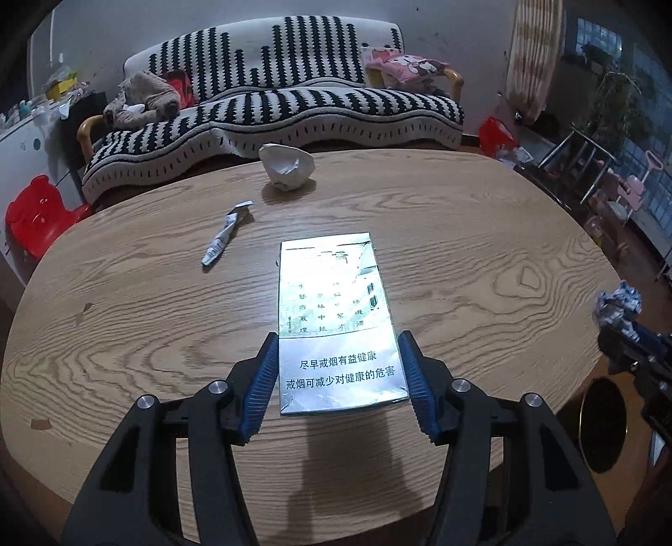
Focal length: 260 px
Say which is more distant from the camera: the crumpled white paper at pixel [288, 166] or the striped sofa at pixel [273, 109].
The striped sofa
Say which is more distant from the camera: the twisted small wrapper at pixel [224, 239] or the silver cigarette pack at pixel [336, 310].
The twisted small wrapper
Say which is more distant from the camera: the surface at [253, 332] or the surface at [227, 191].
The surface at [227, 191]
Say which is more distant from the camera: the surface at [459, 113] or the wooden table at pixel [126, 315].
The surface at [459, 113]
